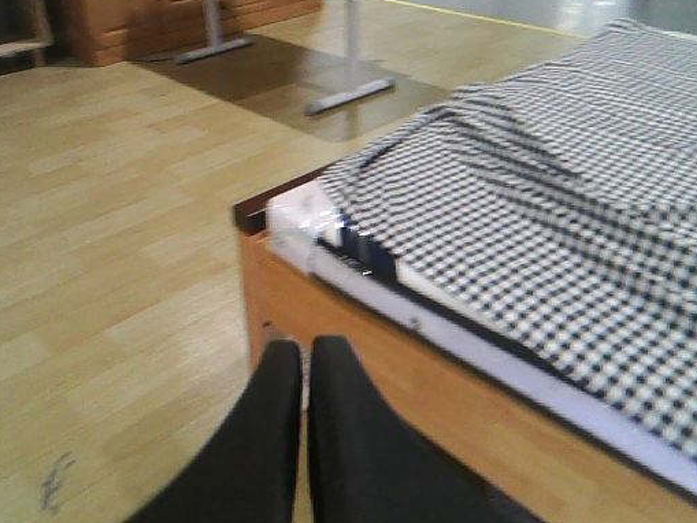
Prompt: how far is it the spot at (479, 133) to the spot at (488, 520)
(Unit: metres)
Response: about 1.244 m

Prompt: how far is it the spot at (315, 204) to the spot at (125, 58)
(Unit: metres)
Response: about 2.764 m

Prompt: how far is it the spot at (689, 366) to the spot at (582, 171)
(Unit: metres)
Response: about 0.463 m

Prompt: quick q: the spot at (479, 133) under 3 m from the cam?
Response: yes

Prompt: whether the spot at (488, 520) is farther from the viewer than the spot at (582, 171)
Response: no

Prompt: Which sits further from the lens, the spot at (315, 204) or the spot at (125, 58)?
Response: the spot at (125, 58)

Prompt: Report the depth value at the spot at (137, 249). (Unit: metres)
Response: about 1.909 m

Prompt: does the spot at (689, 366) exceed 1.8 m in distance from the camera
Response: no

